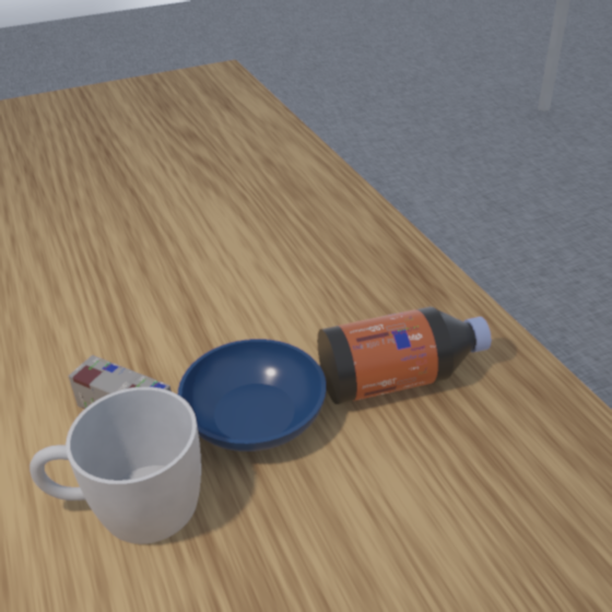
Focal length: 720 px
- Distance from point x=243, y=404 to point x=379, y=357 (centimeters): 13 centimetres
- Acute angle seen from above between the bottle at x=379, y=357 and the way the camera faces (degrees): 75 deg
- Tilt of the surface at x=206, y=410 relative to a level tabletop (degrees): 33 deg
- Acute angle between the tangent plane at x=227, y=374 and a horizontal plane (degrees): 39 deg
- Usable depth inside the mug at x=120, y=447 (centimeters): 8 centimetres
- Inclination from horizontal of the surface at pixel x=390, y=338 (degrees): 24 deg
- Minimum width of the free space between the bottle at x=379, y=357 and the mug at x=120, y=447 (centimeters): 13 centimetres
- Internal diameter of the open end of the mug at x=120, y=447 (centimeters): 8 centimetres
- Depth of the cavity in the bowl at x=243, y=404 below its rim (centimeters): 3 centimetres
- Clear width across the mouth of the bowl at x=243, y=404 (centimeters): 12 centimetres
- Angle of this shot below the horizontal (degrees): 38 deg
